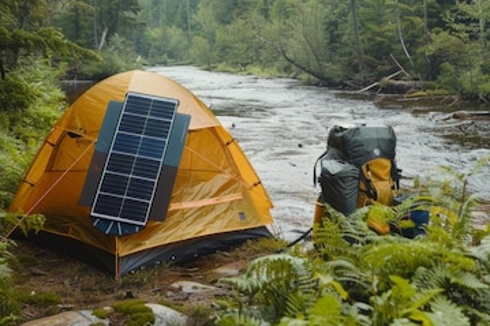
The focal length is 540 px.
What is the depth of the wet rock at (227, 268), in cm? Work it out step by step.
Edges: (214, 273), (245, 266)
Real size ~ 33.9 cm
Size in pixels = sqrt((245 - 214)**2 + (273 - 266)**2) = 32 px
Distance from the camera = focal length * real size / size in pixels = 540 * 33.9 / 32 = 572.1 cm
